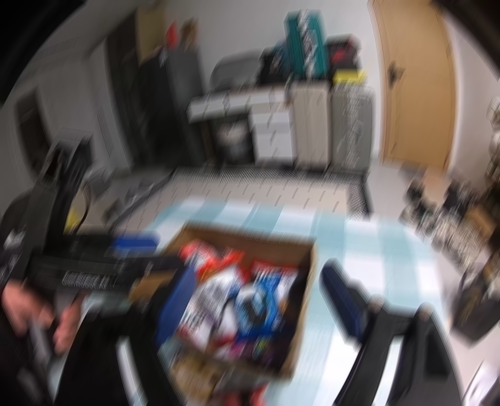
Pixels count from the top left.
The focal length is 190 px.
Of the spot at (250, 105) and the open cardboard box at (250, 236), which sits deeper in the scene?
The spot at (250, 105)
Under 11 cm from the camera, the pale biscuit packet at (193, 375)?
No
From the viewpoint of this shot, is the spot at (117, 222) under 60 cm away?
No
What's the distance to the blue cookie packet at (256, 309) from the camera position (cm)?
18.6 cm
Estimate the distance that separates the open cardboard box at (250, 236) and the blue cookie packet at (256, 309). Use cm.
9.4 cm
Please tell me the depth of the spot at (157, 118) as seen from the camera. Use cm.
169.9 cm
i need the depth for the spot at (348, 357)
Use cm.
17.6 cm
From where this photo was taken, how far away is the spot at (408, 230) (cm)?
32.8 cm
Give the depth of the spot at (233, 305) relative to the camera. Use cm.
21.1 cm
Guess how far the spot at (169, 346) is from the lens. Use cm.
21.4 cm
